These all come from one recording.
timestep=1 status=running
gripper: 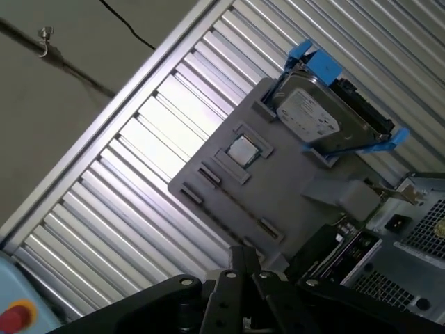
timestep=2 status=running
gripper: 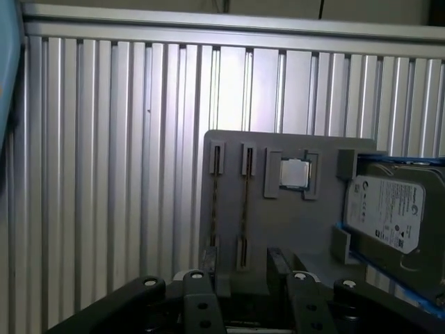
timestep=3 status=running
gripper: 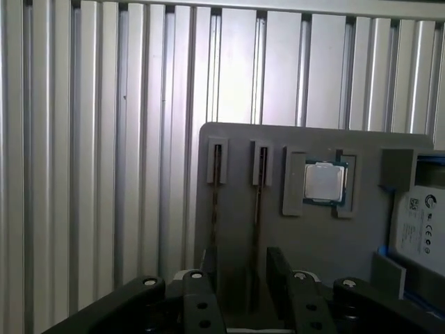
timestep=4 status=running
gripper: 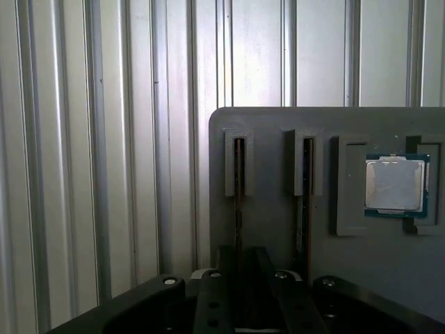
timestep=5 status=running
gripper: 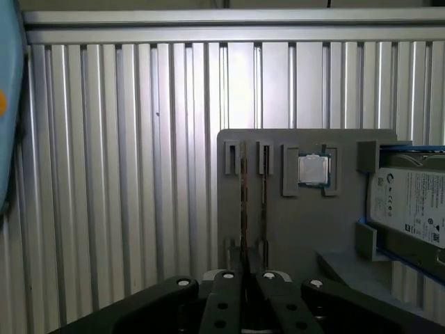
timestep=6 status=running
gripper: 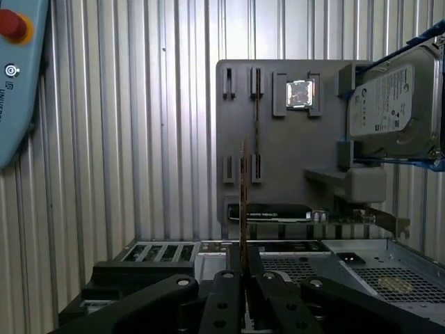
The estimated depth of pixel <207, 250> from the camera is 0.331 meters.
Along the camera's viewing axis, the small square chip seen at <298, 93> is 0.346 meters out.
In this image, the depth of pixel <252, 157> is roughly 0.346 meters.
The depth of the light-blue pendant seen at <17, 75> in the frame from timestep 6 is 0.324 meters.
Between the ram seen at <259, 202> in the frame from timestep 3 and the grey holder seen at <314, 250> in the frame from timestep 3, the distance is 0.066 meters.
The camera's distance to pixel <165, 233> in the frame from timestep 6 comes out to 0.373 meters.
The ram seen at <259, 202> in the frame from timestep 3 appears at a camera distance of 0.237 meters.
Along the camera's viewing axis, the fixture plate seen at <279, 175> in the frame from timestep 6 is 0.361 meters out.
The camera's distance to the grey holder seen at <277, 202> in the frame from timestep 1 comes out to 0.373 meters.
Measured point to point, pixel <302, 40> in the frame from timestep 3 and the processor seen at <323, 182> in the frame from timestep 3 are 0.124 meters apart.
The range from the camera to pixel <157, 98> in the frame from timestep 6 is 0.360 meters.
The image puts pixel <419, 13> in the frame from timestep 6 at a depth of 0.358 meters.
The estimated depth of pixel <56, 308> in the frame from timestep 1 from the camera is 0.378 meters.
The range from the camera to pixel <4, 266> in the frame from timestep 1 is 0.348 meters.
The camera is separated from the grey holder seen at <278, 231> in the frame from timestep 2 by 0.330 meters.
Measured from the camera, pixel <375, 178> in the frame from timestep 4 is 0.158 meters away.
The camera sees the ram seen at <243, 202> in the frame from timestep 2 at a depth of 0.325 meters.
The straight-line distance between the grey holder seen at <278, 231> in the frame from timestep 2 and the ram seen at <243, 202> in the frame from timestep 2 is 0.055 meters.
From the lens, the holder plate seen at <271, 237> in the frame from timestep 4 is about 0.165 meters away.
